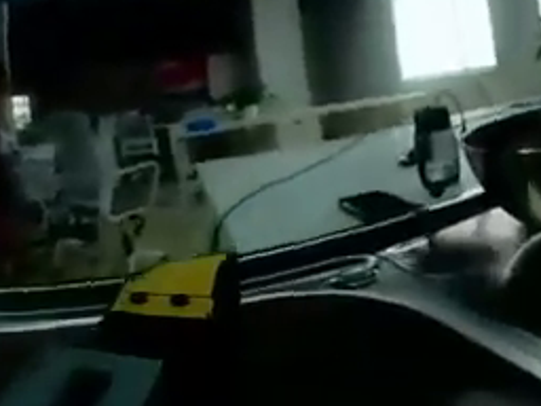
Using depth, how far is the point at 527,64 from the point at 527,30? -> About 30.0 centimetres.
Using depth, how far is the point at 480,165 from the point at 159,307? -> About 25.1 centimetres.
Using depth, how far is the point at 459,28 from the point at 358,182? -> About 384.3 centimetres.
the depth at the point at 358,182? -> It's about 85.7 centimetres away.
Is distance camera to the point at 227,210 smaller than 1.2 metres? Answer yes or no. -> yes
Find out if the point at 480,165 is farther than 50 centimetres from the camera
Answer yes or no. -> no
